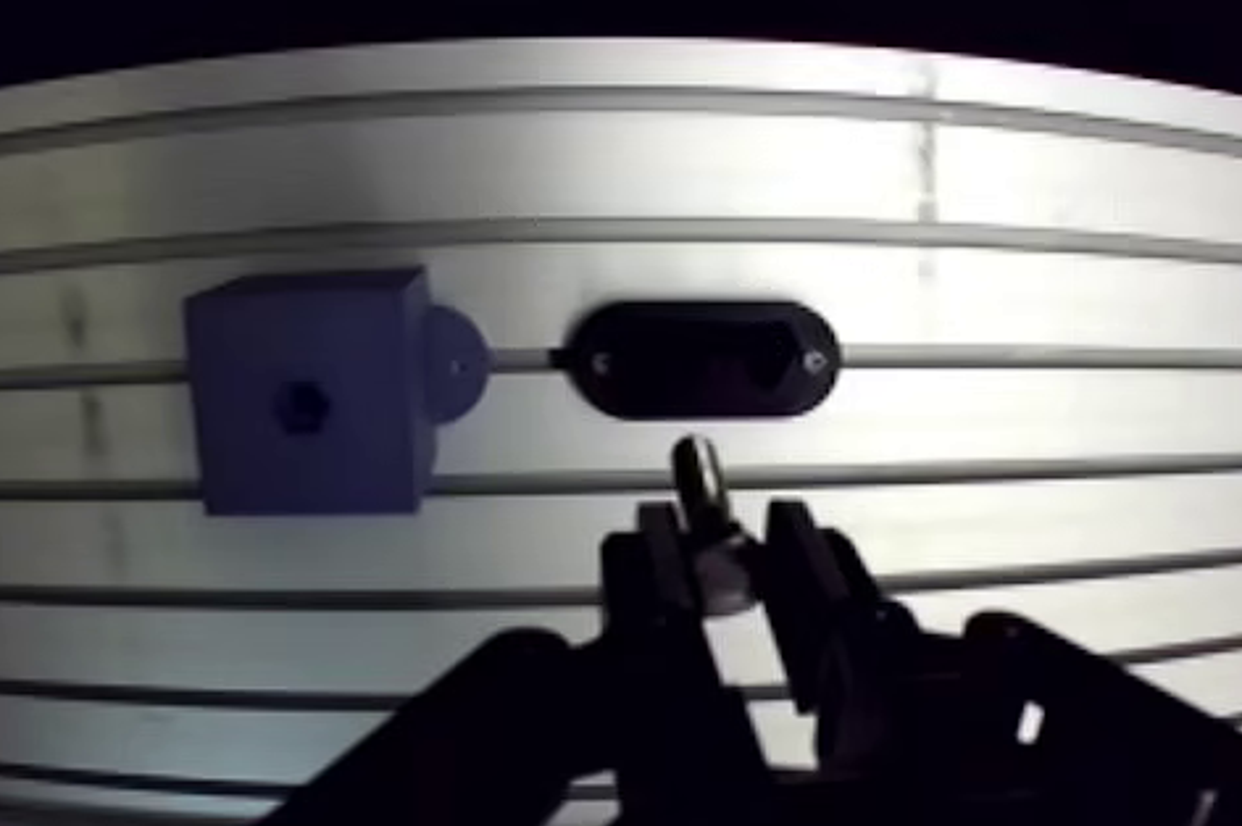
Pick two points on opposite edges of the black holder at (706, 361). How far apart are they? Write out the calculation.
True span ≈ 11.2 cm
Edge pixels: (553, 360), (843, 360)
Apparent span = 843 − 553 = 290 px
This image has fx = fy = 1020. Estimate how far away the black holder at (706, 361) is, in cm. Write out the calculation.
Depth = focal length × true span ÷ apparent span = 1020 × 11.2 ÷ 290 = 39.4 cm
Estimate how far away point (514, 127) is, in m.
0.366
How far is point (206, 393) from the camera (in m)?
0.320
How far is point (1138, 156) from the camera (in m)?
0.366
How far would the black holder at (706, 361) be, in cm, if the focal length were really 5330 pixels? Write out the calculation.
Depth = focal length × true span ÷ apparent span = 5330 × 11.2 ÷ 290 = 205.8 cm
